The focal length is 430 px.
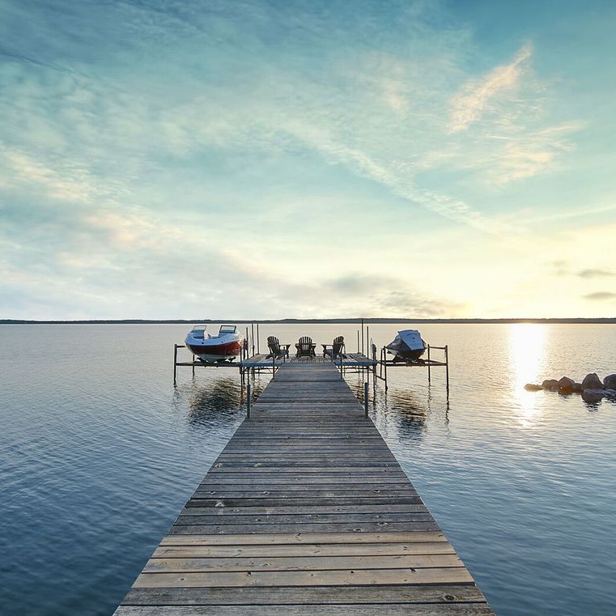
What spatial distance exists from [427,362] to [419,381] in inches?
353

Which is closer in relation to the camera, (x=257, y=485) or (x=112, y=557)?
(x=257, y=485)

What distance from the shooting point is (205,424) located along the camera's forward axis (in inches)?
939

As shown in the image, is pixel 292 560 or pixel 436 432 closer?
pixel 292 560

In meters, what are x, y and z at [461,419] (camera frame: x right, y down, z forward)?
(9.03, 6.63, 25.70)

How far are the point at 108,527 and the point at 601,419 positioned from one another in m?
27.0

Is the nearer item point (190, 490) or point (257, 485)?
point (257, 485)

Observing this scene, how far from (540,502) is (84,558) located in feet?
42.3

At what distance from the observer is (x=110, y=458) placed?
17.4 meters

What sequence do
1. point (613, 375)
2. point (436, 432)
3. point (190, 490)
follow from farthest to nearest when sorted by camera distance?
point (613, 375) > point (436, 432) > point (190, 490)

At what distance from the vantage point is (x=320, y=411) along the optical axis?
14548 mm

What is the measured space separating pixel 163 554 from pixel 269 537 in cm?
140

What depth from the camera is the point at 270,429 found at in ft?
40.4

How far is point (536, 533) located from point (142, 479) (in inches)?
485

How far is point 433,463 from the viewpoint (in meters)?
17.3

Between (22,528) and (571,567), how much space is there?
13.7 m

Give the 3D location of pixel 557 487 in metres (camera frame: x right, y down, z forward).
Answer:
(8.39, 6.09, 14.81)

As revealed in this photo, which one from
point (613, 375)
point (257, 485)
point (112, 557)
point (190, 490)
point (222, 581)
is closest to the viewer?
point (222, 581)

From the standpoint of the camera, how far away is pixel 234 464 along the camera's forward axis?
9326mm

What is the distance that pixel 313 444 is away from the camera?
35.2 feet

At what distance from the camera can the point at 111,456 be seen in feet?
58.0

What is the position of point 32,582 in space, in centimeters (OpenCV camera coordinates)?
(-589, 589, 905)

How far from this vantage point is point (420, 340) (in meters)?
35.9
